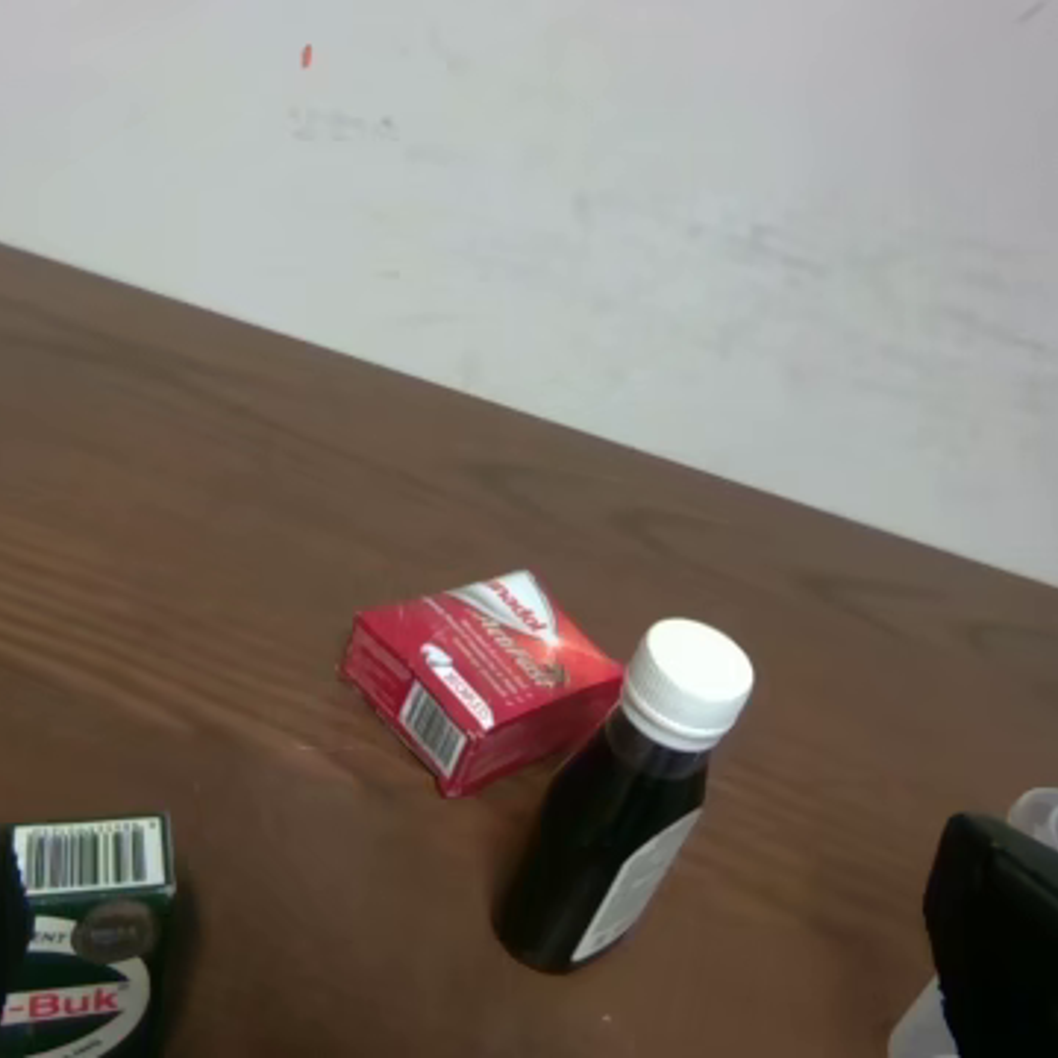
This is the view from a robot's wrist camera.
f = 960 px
Q1. If you had to point to where the white cap @ (689,680) is, would you point right or left of centre?
A1. right

Q2. To push the white cap @ (689,680) aside, should the gripper travel along the right or left part of the frame?
A2. right

Q3. Which side of the image, left or right, is nearer to the green box @ (80,900)?
A3. left

Q4. A vertical line starts at the photo's centre and slides sideways. To cross the green box @ (80,900) before reaching a side edge, which way should it slide, left or right?
A4. left

